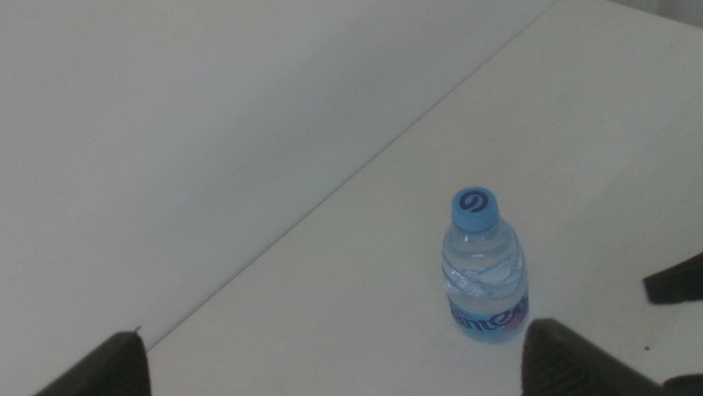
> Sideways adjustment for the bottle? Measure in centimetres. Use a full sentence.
The side offset from the fingertips to the bottle works out to 11.7 cm right.
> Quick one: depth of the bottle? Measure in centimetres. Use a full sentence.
The distance from the camera to the bottle comes out to 43.8 cm.
